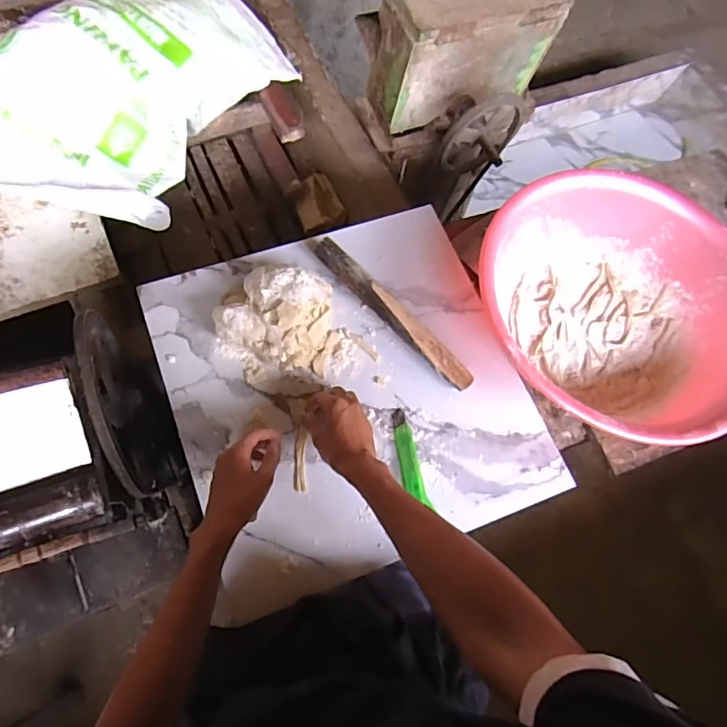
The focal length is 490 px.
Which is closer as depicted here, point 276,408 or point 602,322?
point 276,408

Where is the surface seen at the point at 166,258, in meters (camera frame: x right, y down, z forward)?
(-0.476, -0.250, 1.152)

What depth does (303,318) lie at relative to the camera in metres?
0.682

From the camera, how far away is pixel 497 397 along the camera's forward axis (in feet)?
2.458

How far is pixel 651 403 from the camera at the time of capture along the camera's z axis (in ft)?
2.552

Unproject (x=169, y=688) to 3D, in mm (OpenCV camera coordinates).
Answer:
(-163, 272, 387)

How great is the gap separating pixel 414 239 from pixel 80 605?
0.796 m

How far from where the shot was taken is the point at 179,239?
116.0 cm

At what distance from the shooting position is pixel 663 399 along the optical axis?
77.2 cm

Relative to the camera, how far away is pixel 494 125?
1080 mm

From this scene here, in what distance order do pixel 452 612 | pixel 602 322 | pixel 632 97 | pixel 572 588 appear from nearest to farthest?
1. pixel 452 612
2. pixel 602 322
3. pixel 572 588
4. pixel 632 97

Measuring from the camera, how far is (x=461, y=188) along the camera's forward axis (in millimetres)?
1334

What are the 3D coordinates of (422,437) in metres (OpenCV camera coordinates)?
(0.081, 0.106, 0.701)

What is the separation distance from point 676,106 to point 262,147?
1.900m

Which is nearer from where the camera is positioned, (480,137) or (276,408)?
(276,408)

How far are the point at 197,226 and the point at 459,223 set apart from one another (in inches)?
26.54

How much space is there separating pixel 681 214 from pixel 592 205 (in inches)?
4.89

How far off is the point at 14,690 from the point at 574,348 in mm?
1391

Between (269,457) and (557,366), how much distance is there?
0.473m

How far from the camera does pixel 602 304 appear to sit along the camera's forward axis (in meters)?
0.836

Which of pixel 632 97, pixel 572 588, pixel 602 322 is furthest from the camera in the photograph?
pixel 632 97

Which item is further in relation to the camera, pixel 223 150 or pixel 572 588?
pixel 572 588

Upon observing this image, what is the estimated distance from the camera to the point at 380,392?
714 millimetres
